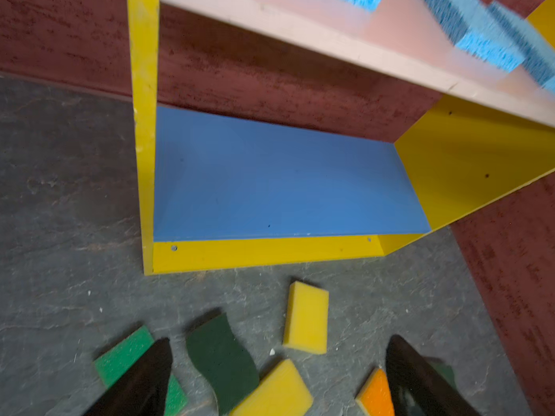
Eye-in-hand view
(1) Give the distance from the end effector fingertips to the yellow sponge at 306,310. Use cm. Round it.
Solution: Straight-line range from the fingertips to the yellow sponge at 306,310: 39 cm.
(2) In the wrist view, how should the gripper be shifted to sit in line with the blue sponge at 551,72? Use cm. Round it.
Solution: Lining up the fingers on the blue sponge at 551,72 means moving them 27 cm to the right and 7 cm up.
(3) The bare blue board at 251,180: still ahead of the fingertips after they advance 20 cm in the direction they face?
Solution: yes
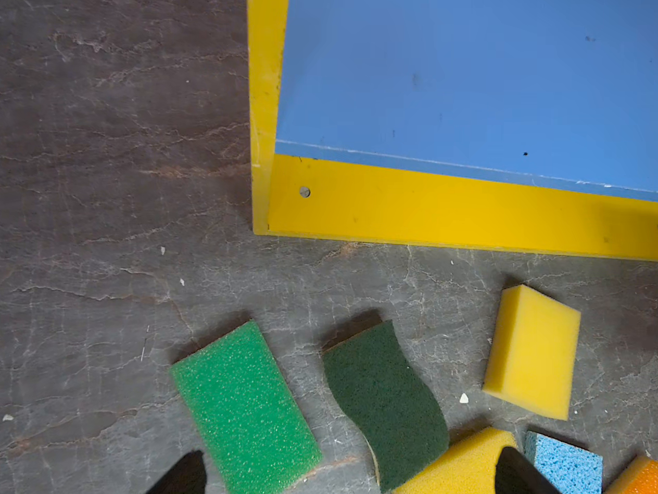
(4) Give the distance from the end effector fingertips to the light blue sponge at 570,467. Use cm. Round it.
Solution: Straight-line range from the fingertips to the light blue sponge at 570,467: 33 cm.
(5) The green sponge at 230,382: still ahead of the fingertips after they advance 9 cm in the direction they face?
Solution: yes
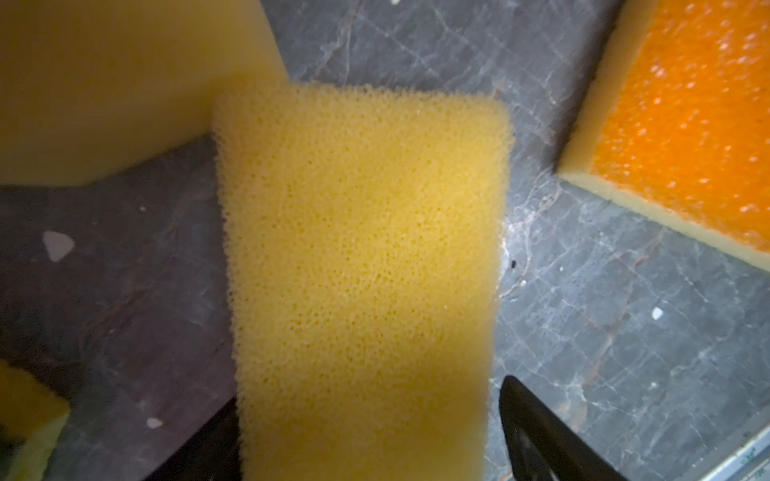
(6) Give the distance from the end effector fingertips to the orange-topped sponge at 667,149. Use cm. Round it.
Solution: Straight-line range from the fingertips to the orange-topped sponge at 667,149: 11 cm.
